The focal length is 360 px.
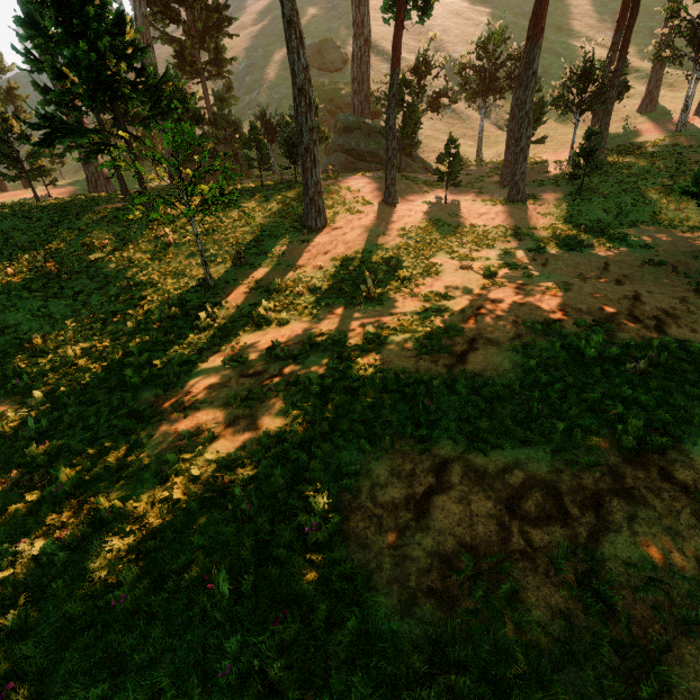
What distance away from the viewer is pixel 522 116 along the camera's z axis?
20232 mm

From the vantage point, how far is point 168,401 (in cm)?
840

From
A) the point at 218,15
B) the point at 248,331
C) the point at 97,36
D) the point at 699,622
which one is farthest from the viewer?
the point at 218,15

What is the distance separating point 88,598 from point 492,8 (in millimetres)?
77009

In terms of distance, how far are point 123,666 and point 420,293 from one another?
1106cm

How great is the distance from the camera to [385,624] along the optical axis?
4.09 metres

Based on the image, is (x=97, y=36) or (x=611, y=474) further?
(x=97, y=36)

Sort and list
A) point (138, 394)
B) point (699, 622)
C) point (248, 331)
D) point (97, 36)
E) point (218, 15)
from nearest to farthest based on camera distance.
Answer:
1. point (699, 622)
2. point (138, 394)
3. point (248, 331)
4. point (97, 36)
5. point (218, 15)

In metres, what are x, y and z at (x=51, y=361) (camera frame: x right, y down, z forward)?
(-8.87, 0.36, 10.63)

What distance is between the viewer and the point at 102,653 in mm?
4142

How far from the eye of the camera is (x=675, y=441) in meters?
5.69

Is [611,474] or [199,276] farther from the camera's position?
[199,276]

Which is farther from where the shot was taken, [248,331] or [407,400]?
[248,331]

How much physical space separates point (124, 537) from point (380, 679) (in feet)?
13.5

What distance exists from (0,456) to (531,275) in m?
15.5

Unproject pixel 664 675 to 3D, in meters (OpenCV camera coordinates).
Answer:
(3.14, 3.25, 3.60)

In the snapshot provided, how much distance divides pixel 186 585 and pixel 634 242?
68.7 feet

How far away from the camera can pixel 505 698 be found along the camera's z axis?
345 centimetres

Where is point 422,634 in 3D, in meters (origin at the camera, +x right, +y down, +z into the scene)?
(0.80, 3.14, 3.98)

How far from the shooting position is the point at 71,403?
855 centimetres

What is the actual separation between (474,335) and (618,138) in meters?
33.6

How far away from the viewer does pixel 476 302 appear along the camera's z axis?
11.2 m

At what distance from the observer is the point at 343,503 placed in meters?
5.46
